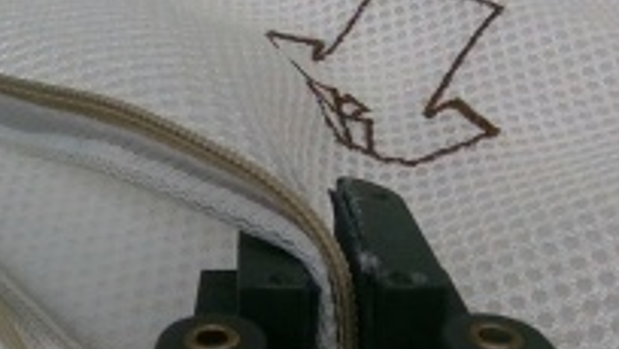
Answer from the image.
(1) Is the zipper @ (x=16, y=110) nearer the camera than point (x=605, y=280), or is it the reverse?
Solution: point (x=605, y=280)
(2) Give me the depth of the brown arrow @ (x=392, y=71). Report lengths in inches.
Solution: 6.6 in
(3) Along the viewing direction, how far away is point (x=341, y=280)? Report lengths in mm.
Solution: 85 mm
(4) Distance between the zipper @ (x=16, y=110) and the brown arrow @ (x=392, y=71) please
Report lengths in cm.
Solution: 8.9 cm
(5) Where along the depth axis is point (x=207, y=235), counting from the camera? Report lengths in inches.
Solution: 4.4 in
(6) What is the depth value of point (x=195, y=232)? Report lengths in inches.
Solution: 4.4 in
